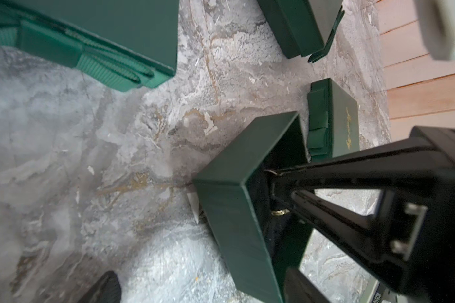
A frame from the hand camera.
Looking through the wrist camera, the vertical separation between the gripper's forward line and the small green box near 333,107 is 1 inch up.
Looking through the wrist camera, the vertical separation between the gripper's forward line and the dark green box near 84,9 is 4 inches up.
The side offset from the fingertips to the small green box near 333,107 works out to 5 inches to the right.
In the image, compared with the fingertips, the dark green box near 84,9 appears higher.
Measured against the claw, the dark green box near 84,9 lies left.
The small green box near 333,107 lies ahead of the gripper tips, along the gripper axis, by 6 inches.
